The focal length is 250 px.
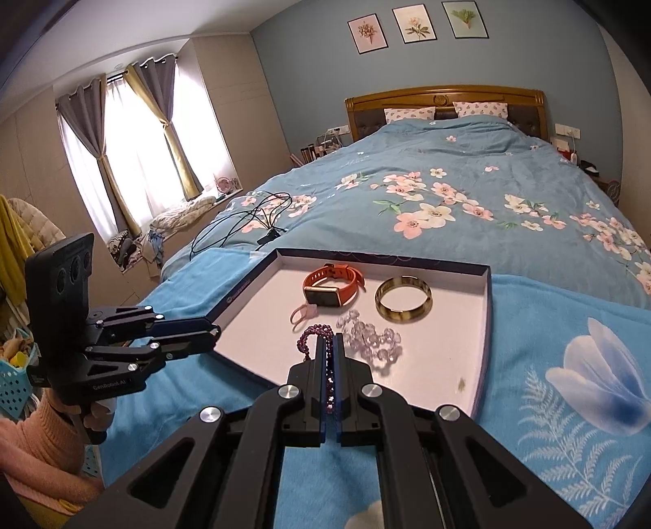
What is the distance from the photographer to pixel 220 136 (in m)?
2.00

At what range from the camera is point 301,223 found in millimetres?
645

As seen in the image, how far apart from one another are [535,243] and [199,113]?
2864 mm

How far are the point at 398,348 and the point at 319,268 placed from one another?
6.70 inches

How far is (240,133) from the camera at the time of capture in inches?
84.46

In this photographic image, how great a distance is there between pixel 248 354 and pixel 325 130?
265.0 centimetres

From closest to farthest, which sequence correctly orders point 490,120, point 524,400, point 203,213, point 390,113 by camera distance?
point 524,400
point 490,120
point 390,113
point 203,213

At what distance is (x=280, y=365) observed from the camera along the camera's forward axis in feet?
0.78

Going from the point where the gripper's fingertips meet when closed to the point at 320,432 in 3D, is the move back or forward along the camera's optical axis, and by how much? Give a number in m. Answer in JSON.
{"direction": "back", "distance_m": 0.064}

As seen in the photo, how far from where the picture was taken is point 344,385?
8.3cm

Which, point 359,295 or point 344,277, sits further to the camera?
point 344,277

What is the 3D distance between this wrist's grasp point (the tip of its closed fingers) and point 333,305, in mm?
150

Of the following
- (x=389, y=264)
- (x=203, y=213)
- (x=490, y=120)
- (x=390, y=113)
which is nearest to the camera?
(x=389, y=264)

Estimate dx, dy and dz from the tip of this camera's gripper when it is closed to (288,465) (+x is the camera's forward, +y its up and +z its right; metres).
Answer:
(0.025, -0.106, -0.031)

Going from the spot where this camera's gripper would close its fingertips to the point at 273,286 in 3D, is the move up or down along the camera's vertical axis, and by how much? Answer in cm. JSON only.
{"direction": "up", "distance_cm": 3.0}

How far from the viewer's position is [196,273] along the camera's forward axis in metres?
0.46

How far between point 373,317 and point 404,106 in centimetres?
213.7

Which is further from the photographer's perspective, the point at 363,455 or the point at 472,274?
the point at 472,274

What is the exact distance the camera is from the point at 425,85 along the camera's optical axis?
1489 mm

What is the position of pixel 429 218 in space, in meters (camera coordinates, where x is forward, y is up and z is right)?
(0.493, 0.135, 0.220)

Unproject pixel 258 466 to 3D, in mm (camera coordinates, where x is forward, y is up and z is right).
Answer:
(47, -45, -17)

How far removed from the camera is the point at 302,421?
69 mm

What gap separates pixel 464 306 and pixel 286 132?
3.01m

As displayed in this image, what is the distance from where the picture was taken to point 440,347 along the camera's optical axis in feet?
0.67

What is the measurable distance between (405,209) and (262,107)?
263.7 centimetres

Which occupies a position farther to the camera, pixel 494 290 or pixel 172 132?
pixel 172 132

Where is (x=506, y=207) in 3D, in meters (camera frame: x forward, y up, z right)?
(0.543, 0.206, 0.501)
